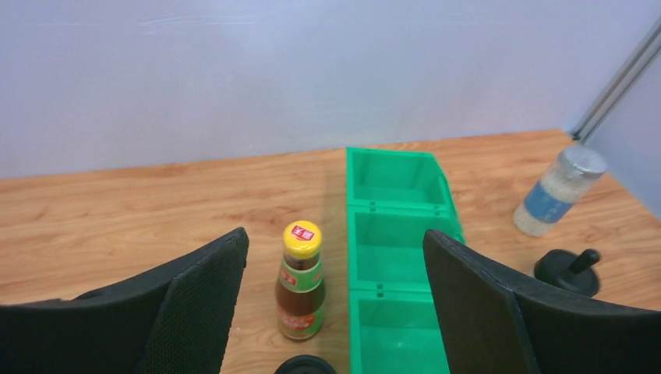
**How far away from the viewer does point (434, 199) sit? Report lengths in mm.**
555 mm

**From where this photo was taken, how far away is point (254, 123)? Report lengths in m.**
0.562 m

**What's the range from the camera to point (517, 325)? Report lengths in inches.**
2.9 in

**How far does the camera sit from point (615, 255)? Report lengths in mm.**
538 mm

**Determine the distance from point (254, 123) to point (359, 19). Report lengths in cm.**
23.1 cm

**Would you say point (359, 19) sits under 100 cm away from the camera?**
yes

